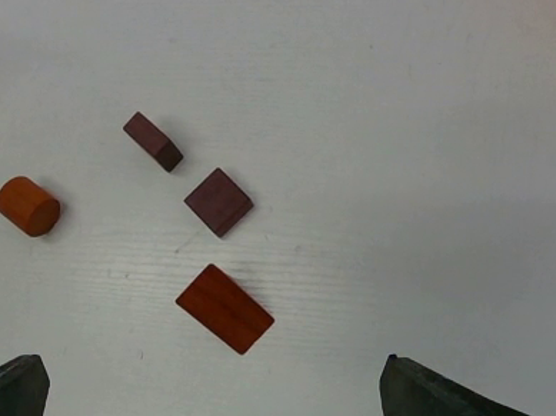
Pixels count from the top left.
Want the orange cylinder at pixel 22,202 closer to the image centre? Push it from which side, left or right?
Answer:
left
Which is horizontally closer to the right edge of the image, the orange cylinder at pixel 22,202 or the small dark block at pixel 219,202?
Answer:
the small dark block
